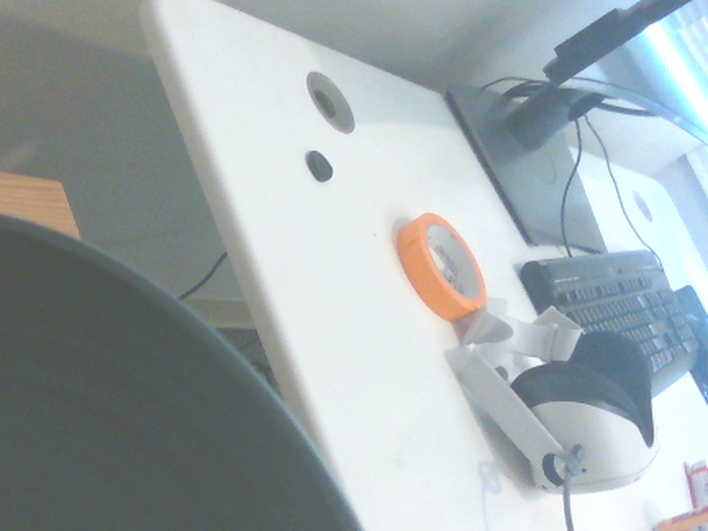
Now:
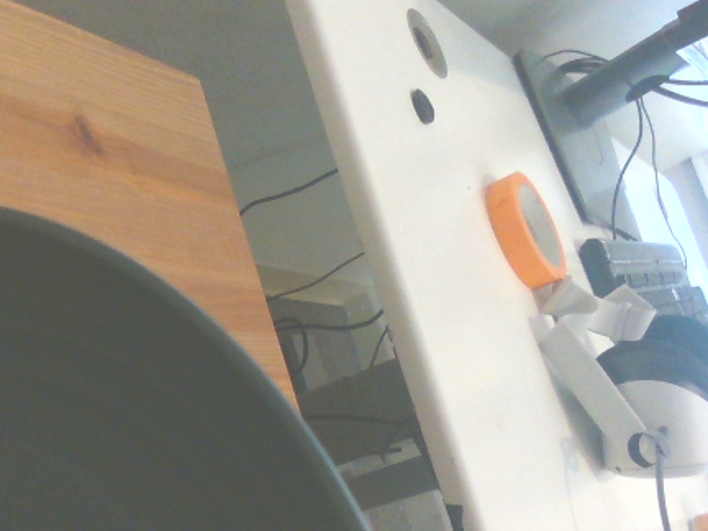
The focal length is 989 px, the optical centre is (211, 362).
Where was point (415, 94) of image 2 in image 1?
[310, 155]
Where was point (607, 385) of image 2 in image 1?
[521, 409]
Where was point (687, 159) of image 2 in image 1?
[682, 156]
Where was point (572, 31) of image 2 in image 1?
[513, 56]
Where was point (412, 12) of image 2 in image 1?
[313, 75]
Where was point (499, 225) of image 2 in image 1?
[409, 266]
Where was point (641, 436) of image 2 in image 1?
[554, 456]
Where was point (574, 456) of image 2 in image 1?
[495, 479]
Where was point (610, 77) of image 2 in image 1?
[548, 99]
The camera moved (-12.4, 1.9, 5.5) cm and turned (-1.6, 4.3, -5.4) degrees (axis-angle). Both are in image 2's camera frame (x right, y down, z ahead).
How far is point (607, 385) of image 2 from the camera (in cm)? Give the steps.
Same point in image 1: (521, 409)
Lens distortion: small
Corrected for the turn = (521, 409) rotated by (1.6, -4.3, 5.4) degrees = (437, 406)
Disparity in x = 437 − 607 = -170 px
Pixels from centre = 437 − 211 = 226 px
Depth = (focal length × move right − pixels from centre × move ahead) ÷ disparity = (989 × (-12.4) − 226 × 5.5) ÷ (-170) = (-12263.6 − 1243) ÷ (-170) = -13506.6 ÷ (-170) = 79.5 cm
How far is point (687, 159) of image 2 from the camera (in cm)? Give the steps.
Same point in image 1: (682, 156)
Lens distortion: small
Corrected for the turn = (682, 156) rotated by (1.6, -4.3, 5.4) degrees = (614, 175)
Disparity in x = 614 − 687 = -73 px
Pixels from centre = 614 − 211 = 403 px
Depth = (focal length × move right − pixels from centre × move ahead) ÷ disparity = (989 × (-12.4) − 403 × 5.5) ÷ (-73) = (-12263.6 − 2216.5) ÷ (-73) = -14480.1 ÷ (-73) = 198.4 cm
